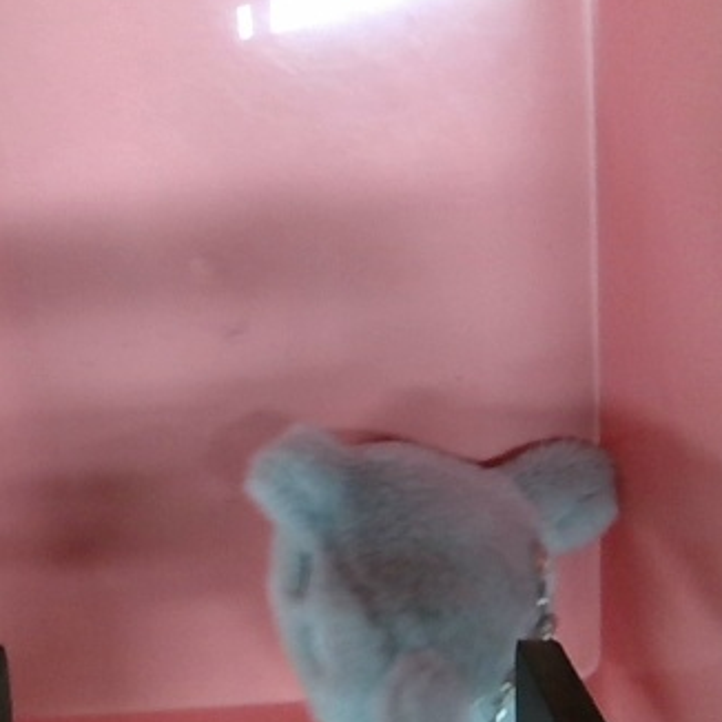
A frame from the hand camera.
### If you cut the photo in half but wanted to keep the part of the pink bin at (60, 153), which half would you keep, left or right?
left

### Taking min over x of the image's centre point and the pink bin at (60, 153), which would be picked, the centre or the object?
the object

